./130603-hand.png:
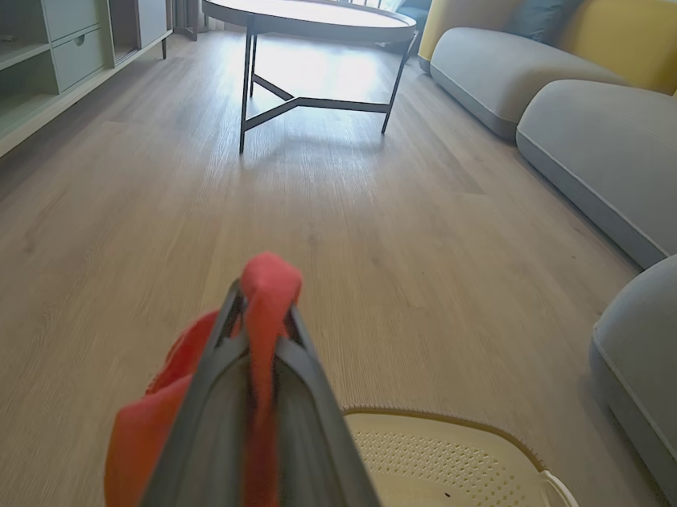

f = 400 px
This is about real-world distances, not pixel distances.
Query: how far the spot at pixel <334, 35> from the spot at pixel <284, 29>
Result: 0.16m
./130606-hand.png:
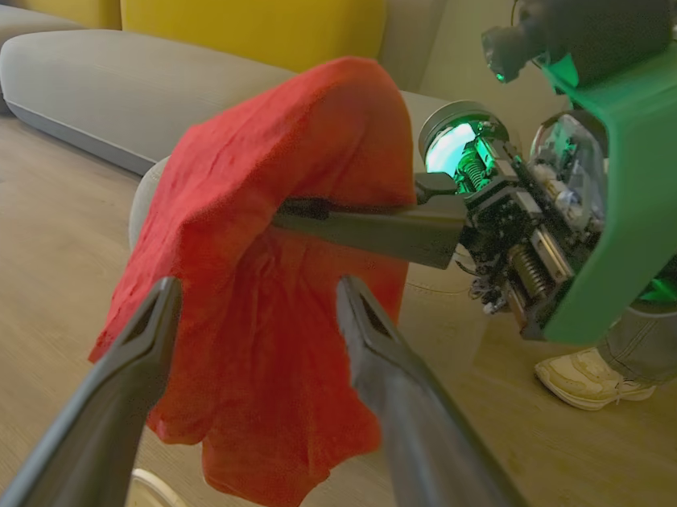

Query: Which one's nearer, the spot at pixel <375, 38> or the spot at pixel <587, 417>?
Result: the spot at pixel <587, 417>
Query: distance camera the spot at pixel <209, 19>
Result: 1.47m
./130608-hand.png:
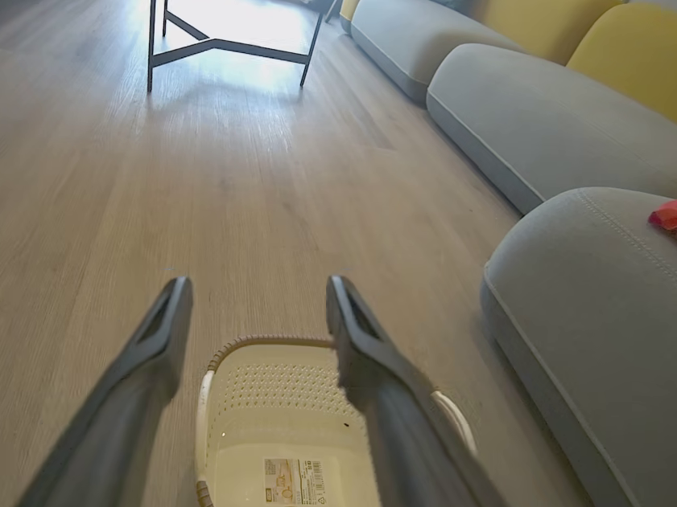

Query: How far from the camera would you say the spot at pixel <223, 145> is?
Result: 1.13m
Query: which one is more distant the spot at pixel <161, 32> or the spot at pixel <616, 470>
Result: the spot at pixel <161, 32>
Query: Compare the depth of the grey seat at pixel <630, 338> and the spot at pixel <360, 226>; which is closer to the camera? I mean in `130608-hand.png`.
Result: the grey seat at pixel <630, 338>
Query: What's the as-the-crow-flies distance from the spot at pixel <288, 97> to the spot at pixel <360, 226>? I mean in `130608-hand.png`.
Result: 0.81m
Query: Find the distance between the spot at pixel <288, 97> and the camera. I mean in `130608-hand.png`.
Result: 1.56m
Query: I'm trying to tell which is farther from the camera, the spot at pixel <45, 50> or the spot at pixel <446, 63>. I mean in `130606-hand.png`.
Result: the spot at pixel <446, 63>
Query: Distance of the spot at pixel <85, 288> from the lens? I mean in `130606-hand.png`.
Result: 0.79m
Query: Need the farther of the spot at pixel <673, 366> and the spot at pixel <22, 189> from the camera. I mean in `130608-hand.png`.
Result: the spot at pixel <22, 189>
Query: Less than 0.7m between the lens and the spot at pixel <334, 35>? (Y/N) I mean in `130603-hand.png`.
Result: N
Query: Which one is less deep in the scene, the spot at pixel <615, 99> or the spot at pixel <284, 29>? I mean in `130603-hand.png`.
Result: the spot at pixel <284, 29>
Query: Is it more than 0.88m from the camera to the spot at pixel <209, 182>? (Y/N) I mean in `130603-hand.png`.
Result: Y
